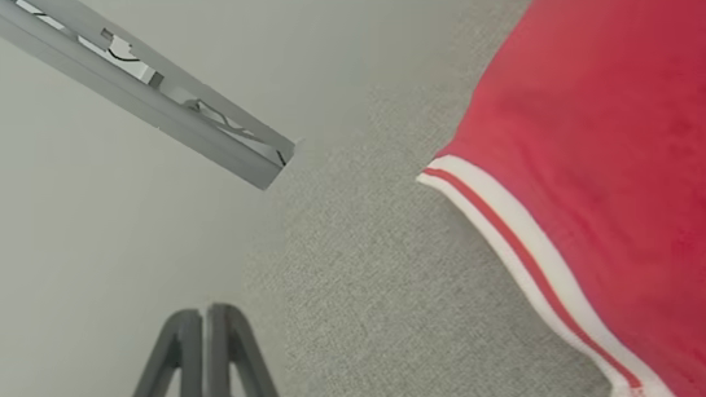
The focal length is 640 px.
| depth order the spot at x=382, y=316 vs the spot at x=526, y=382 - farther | the spot at x=382, y=316 |
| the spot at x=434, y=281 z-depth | 28.1 centimeters |
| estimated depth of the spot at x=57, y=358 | 81.3 centimeters |
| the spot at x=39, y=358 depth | 80.5 centimeters |
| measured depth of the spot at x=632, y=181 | 18.9 centimeters |
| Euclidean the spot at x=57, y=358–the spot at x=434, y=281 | 71.6 centimeters |
